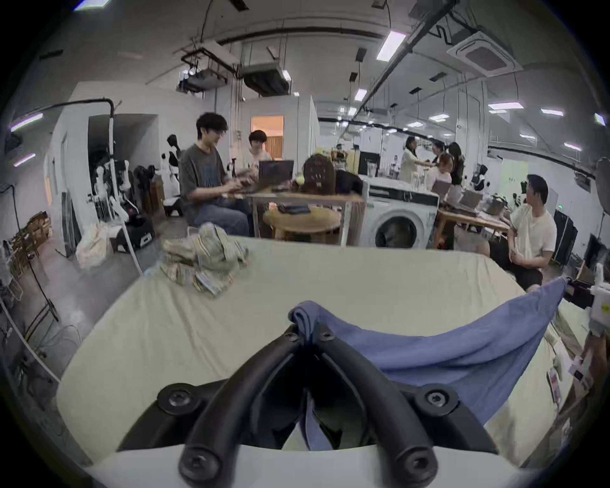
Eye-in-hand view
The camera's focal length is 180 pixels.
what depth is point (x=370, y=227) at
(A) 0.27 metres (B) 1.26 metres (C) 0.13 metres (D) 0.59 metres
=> B
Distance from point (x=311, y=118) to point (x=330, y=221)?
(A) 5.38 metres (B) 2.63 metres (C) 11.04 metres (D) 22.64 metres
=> A
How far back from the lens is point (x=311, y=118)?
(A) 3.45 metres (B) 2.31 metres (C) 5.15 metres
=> C
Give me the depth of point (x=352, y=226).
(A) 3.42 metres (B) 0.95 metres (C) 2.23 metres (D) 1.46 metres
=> D
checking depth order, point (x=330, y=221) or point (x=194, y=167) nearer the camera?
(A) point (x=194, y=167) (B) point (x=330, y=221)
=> A
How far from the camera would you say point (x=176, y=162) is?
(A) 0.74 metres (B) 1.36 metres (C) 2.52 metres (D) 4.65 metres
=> C
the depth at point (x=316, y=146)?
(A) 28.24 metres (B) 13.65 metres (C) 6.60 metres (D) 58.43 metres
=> C
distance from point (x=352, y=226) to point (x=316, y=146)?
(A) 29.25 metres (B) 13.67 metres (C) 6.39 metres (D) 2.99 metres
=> C
